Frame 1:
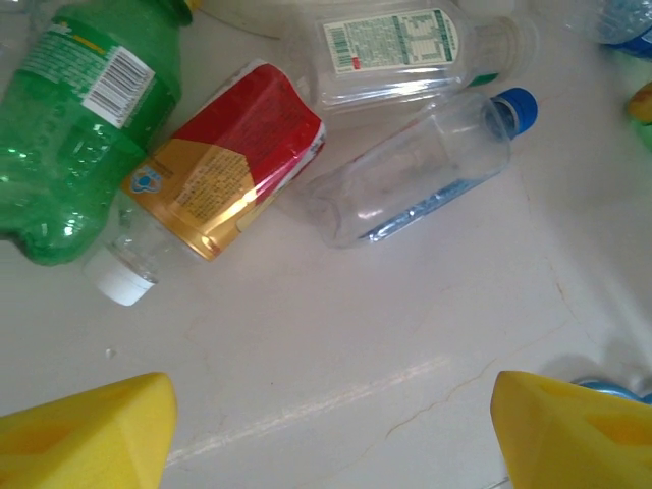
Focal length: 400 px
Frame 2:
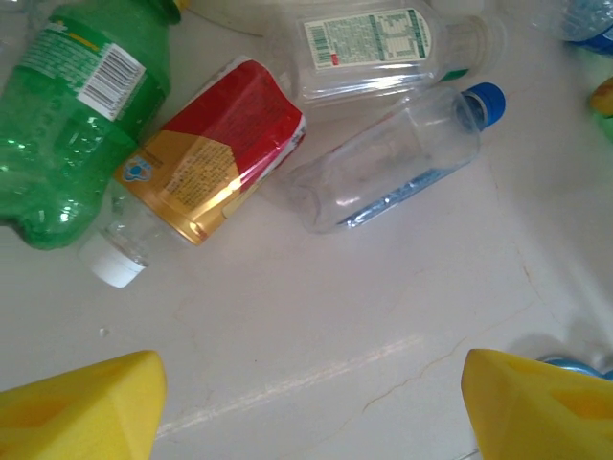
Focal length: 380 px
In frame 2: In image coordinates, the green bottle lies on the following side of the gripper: left.
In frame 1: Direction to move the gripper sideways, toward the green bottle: left.
